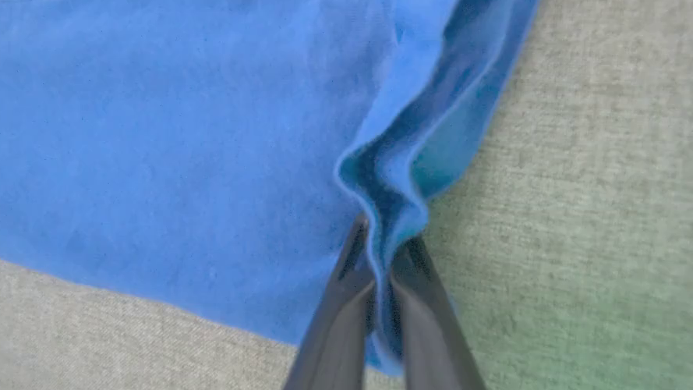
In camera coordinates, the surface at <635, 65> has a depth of 74 millimetres.
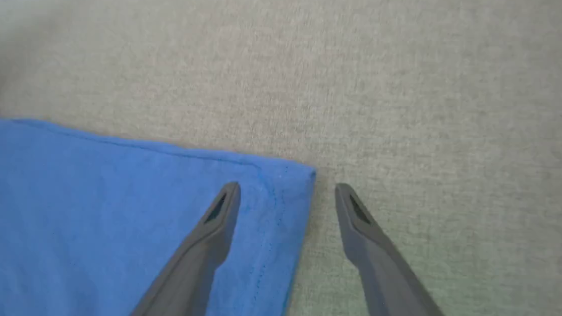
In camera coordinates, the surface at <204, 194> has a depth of 131 millimetres.
